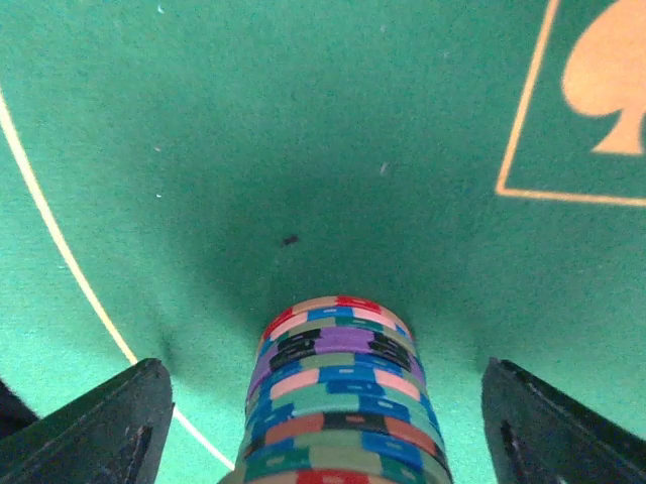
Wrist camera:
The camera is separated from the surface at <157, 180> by 8 centimeters.
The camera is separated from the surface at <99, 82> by 7 centimeters.
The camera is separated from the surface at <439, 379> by 10 centimeters.
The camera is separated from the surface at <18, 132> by 7 centimeters.
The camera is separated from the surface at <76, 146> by 8 centimeters.
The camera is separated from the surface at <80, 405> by 7 centimeters.
